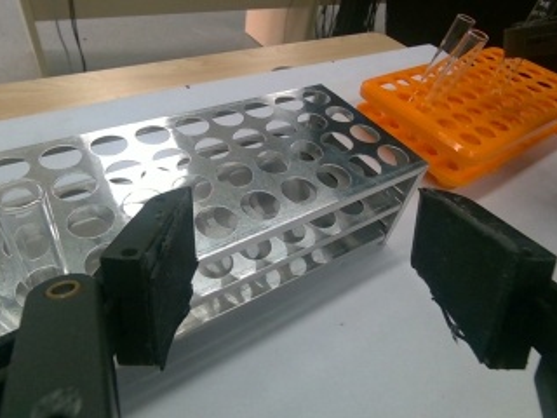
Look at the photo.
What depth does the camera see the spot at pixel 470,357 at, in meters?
~0.221 meters
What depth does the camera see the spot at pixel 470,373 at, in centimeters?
~21.4 centimeters
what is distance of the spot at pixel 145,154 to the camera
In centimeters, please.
~19.0 centimeters
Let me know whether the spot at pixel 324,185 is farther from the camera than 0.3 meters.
nope
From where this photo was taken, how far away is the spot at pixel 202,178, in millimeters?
~184 millimeters
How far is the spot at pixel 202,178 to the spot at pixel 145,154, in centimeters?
~3.4 centimeters
